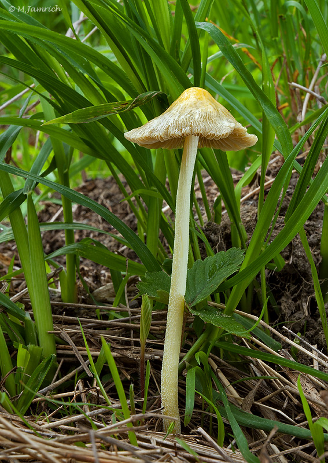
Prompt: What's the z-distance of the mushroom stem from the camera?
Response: Roughly 16.1 cm.

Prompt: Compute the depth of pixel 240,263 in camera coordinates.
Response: Roughly 16.6 cm.

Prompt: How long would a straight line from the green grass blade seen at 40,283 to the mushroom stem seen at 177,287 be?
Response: Roughly 5.0 cm.

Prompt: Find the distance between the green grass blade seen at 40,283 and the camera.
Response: Roughly 18.7 cm.

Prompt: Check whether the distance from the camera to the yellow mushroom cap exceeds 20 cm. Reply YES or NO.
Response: NO.

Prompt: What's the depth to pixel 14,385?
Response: Roughly 17.4 cm.

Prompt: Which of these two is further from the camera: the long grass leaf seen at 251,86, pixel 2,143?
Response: Pixel 2,143.

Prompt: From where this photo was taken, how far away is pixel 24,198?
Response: Roughly 19.0 cm.

